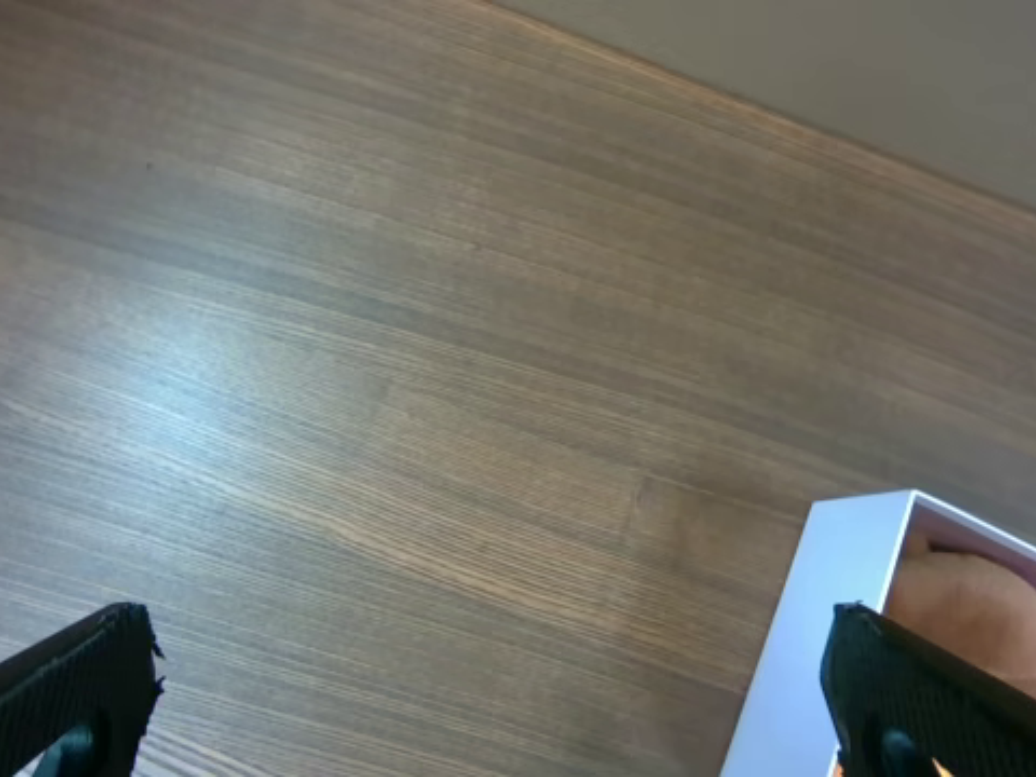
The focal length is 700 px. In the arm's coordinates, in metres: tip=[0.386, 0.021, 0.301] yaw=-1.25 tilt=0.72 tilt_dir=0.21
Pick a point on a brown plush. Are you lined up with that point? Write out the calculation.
Brown plush: at (959, 601)
Where the gripper would land if lowered straight down: (432, 586)
Error right in the picture ≈ 0.262 m
Error up in the picture ≈ -0.003 m
Picture right, in the arm's axes = (cos(yaw), sin(yaw)) = (cos(-1.25), sin(-1.25)) = (0.315, -0.949)
Picture up, in the arm's axes = (-sin(yaw), cos(yaw)) = (0.949, 0.315)
Move = error right · picture right + error up · picture up = 0.262 · (0.315, -0.949) + (-0.003) · (0.949, 0.315) = (0.080, -0.250) m
Target = tip + move = (0.386, 0.021) + (0.080, -0.250) = (0.466, -0.229) m
Distance to move = √(0.080² + (-0.250)²) = 0.262 m
Lined up (within 0.02 m)? 0.262 ≥ 0.02, so no
